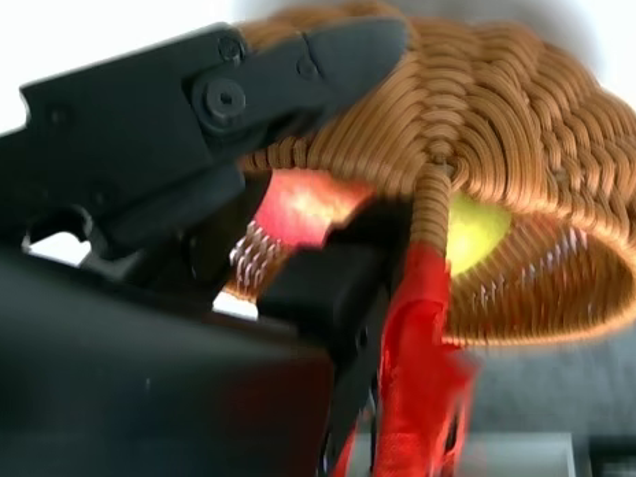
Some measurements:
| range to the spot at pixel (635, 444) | 1838 mm |
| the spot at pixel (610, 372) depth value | 1462 mm |
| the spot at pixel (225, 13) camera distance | 223 mm |
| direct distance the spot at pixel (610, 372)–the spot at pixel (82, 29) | 1590 mm |
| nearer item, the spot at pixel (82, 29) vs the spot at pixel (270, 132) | the spot at pixel (270, 132) |
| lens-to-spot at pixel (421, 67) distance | 124 mm |
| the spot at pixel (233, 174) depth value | 88 mm |
